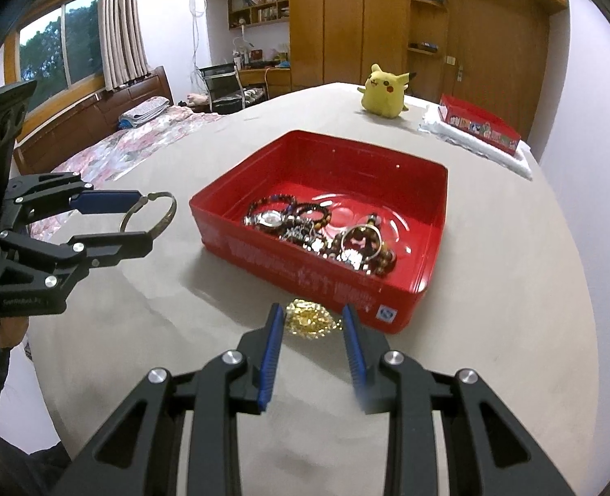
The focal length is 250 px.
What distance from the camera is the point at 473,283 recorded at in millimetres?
242

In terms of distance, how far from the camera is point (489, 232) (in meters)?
0.301

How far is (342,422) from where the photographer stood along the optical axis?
0.517ft

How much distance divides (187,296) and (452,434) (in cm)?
25.8

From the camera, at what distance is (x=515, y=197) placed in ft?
1.234

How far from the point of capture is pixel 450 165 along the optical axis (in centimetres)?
44.3

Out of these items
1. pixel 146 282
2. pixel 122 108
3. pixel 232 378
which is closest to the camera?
pixel 232 378

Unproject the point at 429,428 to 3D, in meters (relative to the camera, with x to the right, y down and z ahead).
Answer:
(0.031, 0.046, 0.046)

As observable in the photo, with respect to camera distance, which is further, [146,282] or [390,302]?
[146,282]

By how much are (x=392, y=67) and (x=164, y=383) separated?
2285 millimetres

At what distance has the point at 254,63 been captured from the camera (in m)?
2.468

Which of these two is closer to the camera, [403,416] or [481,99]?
[403,416]

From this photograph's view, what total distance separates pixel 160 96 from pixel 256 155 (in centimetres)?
240.0

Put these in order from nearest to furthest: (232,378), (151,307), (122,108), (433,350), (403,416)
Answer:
(403,416) < (232,378) < (433,350) < (151,307) < (122,108)

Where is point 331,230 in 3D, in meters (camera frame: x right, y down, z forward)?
(0.032, -0.021, 0.308)

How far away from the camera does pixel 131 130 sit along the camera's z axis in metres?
1.612

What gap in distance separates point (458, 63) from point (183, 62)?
9.765ft

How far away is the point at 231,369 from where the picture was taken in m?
0.073

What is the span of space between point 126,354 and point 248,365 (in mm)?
210

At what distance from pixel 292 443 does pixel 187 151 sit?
0.587m

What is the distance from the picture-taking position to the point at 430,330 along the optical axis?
0.208 meters

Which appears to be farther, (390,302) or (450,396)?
(390,302)

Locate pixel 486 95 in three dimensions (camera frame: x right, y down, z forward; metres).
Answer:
(1.797, -1.535, 1.645)
